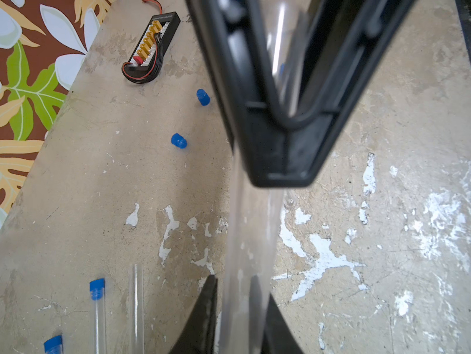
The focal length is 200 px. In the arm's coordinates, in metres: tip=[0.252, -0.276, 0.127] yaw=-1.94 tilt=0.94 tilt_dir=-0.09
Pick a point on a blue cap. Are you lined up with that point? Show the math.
Blue cap: pixel (55, 341)
Spot straight below the gripper: (276, 277)
Error right in the image ≈ -0.277 m
Error up in the image ≈ -0.068 m
Image right, in the arm's axes = (cos(yaw), sin(yaw)) = (cos(-1.94), sin(-1.94)) = (-0.361, -0.933)
Image up, in the arm's axes = (-sin(yaw), cos(yaw)) = (0.933, -0.361)
Move = error right · image right + error up · image up = -0.277 · (-0.361, -0.933) + (-0.068) · (0.933, -0.361) = (0.037, 0.283) m
Goal = tip + move = (0.252, -0.276) + (0.037, 0.283) = (0.289, 0.007) m
Length of the move = √(0.037² + 0.283²) = 0.285 m
Lined up (within 0.02 m)? 0.285 ≥ 0.02, so no
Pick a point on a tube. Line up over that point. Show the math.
Tube: pixel (98, 284)
Spot straight below the gripper: (276, 277)
Error right in the image ≈ -0.223 m
Error up in the image ≈ -0.008 m
Image right, in the arm's axes = (cos(yaw), sin(yaw)) = (cos(-1.94), sin(-1.94)) = (-0.361, -0.933)
Image up, in the arm's axes = (-sin(yaw), cos(yaw)) = (0.933, -0.361)
Move = error right · image right + error up · image up = -0.223 · (-0.361, -0.933) + (-0.008) · (0.933, -0.361) = (0.073, 0.211) m
Goal = tip + move = (0.252, -0.276) + (0.073, 0.211) = (0.325, -0.065) m
Length of the move = √(0.073² + 0.211²) = 0.223 m
Already lined up (within 0.02 m)? 0.223 ≥ 0.02, so no
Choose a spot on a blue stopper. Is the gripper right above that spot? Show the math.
Blue stopper: pixel (204, 98)
Spot straight below the gripper: (276, 277)
Error right in the image ≈ -0.083 m
Error up in the image ≈ 0.225 m
Image right, in the arm's axes = (cos(yaw), sin(yaw)) = (cos(-1.94), sin(-1.94)) = (-0.361, -0.933)
Image up, in the arm's axes = (-sin(yaw), cos(yaw)) = (0.933, -0.361)
Move = error right · image right + error up · image up = -0.083 · (-0.361, -0.933) + 0.225 · (0.933, -0.361) = (0.240, -0.004) m
Goal = tip + move = (0.252, -0.276) + (0.240, -0.004) = (0.492, -0.280) m
Length of the move = √(0.240² + (-0.004)²) = 0.240 m
Lined up (within 0.02 m)? 0.240 ≥ 0.02, so no
